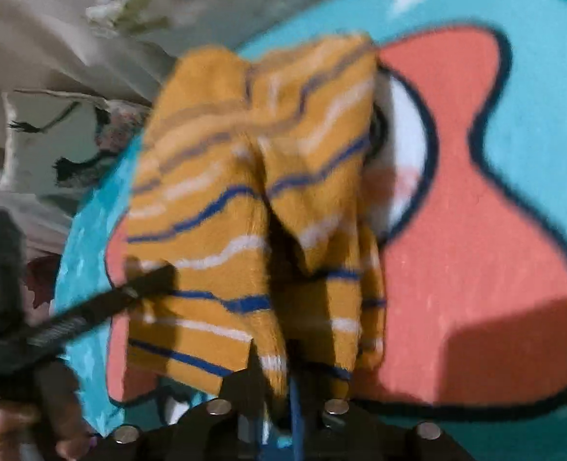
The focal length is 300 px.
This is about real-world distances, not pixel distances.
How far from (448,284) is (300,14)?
1.116 ft

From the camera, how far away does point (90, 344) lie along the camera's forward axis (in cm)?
36.4

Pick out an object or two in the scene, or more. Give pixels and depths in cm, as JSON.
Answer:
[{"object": "garment", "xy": [257, 205], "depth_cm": 12.3}]

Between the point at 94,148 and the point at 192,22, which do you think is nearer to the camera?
the point at 192,22

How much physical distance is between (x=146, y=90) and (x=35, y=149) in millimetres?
243

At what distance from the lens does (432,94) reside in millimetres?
159

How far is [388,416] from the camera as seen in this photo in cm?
11.4

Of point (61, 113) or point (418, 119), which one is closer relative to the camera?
point (418, 119)

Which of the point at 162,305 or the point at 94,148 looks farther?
the point at 94,148

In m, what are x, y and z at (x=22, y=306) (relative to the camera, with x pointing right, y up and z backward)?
(-0.185, -0.047, -0.149)

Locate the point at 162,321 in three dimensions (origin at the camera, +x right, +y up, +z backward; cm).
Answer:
(-8.3, -6.1, -18.9)

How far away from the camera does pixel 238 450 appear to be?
6.2 centimetres

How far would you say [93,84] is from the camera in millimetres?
435

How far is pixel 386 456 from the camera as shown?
5.9 centimetres

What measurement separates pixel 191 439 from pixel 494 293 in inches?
5.06

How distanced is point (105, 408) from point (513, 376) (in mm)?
407

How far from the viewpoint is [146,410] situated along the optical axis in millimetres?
226

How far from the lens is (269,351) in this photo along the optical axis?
0.101 m
